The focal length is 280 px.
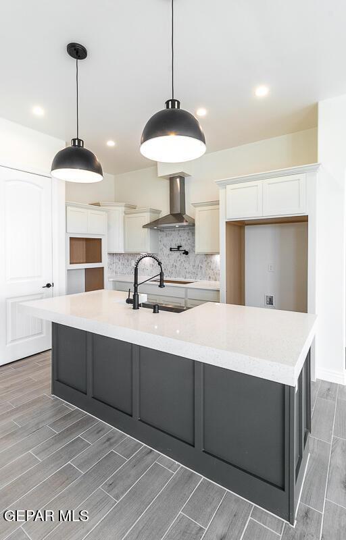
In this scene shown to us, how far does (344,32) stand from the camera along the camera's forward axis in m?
2.07

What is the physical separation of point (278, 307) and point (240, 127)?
2440 mm

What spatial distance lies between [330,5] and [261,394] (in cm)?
247

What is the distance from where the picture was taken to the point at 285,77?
259cm

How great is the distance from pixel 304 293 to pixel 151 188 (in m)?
3.27

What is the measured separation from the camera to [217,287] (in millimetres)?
4016

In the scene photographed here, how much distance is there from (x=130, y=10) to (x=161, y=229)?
336 centimetres

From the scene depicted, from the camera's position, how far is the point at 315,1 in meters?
1.83

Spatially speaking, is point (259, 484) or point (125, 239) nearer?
point (259, 484)

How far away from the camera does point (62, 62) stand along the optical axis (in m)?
2.37

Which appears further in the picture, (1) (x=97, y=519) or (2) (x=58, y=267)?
(2) (x=58, y=267)

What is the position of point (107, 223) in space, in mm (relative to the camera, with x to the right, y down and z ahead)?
(-1210, -850, 5227)

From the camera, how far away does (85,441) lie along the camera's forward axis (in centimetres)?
209

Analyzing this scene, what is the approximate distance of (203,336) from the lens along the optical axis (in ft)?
5.18

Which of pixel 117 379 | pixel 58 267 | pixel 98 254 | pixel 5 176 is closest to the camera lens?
pixel 117 379

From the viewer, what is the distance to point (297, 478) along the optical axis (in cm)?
155

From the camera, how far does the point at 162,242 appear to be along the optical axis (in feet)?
17.2

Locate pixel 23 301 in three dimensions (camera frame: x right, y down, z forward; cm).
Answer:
(-192, 40, 367)

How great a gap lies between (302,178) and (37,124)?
3220mm

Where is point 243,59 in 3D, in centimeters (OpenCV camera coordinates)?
(59, -175, 237)

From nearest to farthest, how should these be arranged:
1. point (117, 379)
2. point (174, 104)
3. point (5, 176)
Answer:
point (174, 104) → point (117, 379) → point (5, 176)

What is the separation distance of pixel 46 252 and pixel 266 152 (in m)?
3.38

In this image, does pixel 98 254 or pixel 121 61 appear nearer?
pixel 121 61
